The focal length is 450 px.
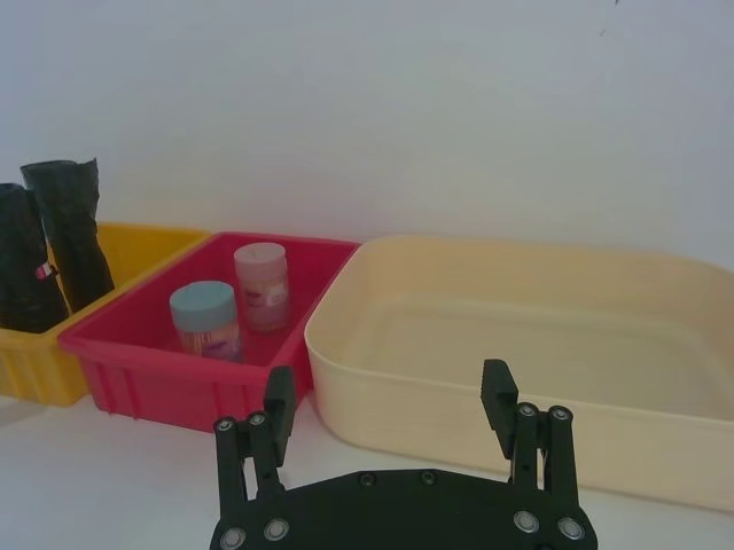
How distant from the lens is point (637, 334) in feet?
1.396

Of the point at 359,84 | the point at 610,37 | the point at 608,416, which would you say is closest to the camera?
the point at 608,416

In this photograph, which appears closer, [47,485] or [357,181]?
[47,485]

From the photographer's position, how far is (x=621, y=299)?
0.448 m

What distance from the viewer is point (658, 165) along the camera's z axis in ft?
1.371

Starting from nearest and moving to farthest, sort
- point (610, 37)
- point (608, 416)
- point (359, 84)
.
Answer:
point (608, 416) < point (610, 37) < point (359, 84)

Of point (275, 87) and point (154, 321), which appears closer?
point (154, 321)

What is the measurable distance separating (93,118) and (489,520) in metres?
0.647

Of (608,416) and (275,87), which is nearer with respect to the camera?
(608,416)

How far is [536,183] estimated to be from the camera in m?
0.462

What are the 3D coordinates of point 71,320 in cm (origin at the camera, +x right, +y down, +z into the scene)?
(-23.1, 3.5, 34.7)

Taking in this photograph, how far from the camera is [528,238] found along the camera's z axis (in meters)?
0.486

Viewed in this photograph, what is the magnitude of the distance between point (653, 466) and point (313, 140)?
434mm

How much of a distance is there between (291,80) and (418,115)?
0.145 meters

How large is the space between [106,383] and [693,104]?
0.539 meters

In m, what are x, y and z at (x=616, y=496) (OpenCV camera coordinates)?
(0.155, 0.140, 0.281)

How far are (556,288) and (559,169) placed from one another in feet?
0.399

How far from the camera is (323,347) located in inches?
14.13

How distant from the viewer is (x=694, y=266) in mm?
420

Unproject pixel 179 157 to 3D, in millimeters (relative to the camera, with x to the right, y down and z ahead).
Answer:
(-242, -150, 572)

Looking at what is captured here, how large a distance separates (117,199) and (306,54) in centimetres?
35.2

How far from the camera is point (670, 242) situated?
449 mm

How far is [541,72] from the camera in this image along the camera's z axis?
16.37 inches
